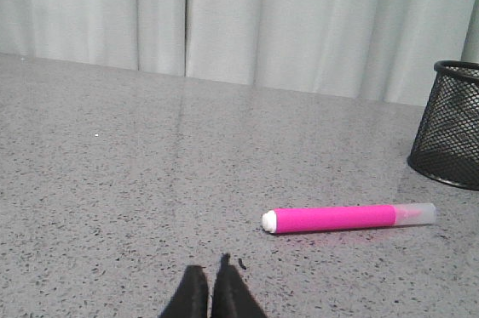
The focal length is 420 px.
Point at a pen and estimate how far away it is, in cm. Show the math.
Location: (313, 218)
Opposite edges: (348, 206), (349, 228)
Size in the image = sqrt((349 - 348)^2 + (228 - 206)^2) = 22 px
Real size: about 1.5 cm
Distance = focal length * real size / size in the image = 420 * 1.5 / 22 = 28.6 cm
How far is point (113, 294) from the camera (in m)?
0.212
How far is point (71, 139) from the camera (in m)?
0.380
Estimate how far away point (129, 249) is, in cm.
24.6
